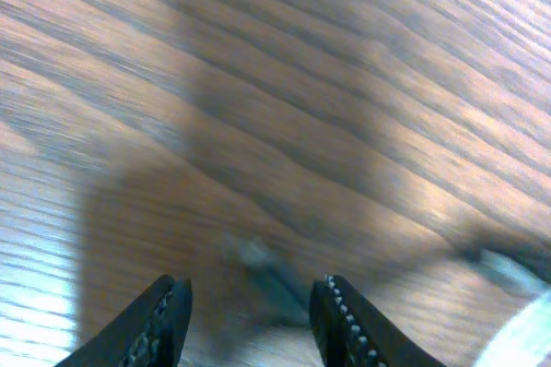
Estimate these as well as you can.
Does the hand's line of travel pass the wood grain at a distance of 20 mm or less? Yes or no?

no

Does the TCP fall short of the wood grain after 20 mm along its heading? Yes or no?

yes

